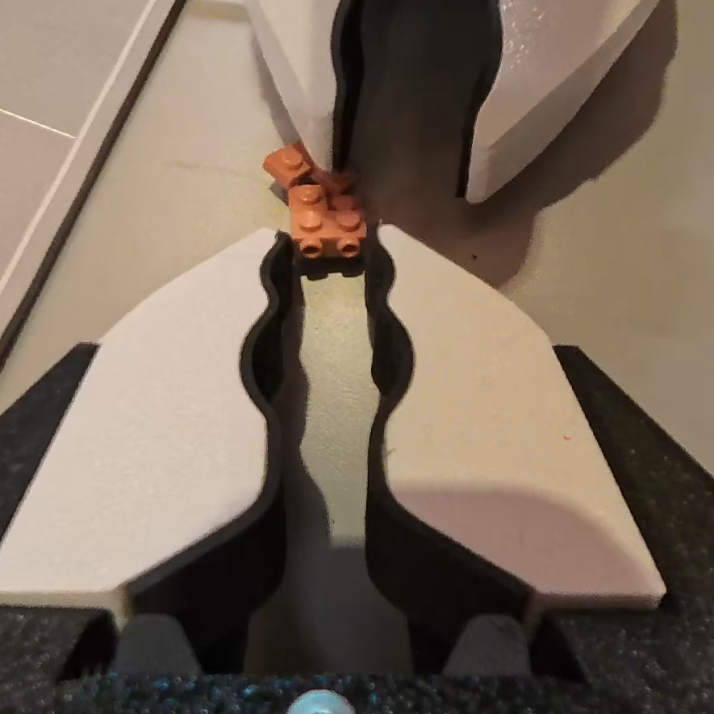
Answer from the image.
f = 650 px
How far is the spot at pixel [584, 687] located from the small orange studded plastic brick at [327, 228]? Use cm. Answer in JSON.
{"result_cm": 9.7}
Which one is deeper in the image, the spot at pixel [611, 550] or the small orange studded plastic brick at [327, 228]? Answer in JSON.
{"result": "small orange studded plastic brick at [327, 228]"}
What is the distance between the camera and the spot at pixel [584, 687]? Use cm. Answer in JSON.
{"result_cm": 6.0}
Looking at this photo, what's the depth of the spot at pixel [288, 100]? Use cm. Answer in JSON.
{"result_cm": 12.6}
What's the depth of the spot at pixel [691, 306] in this frame? Use cm. Answer in JSON.
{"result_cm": 14.4}
Which is farther away in this picture, the spot at pixel [60, 10] or the spot at pixel [663, 574]? Answer in JSON.
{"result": "spot at pixel [60, 10]"}
I'd like the distance from the camera to the spot at pixel [98, 196]. Use cm. Answer in JSON.
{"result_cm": 14.9}
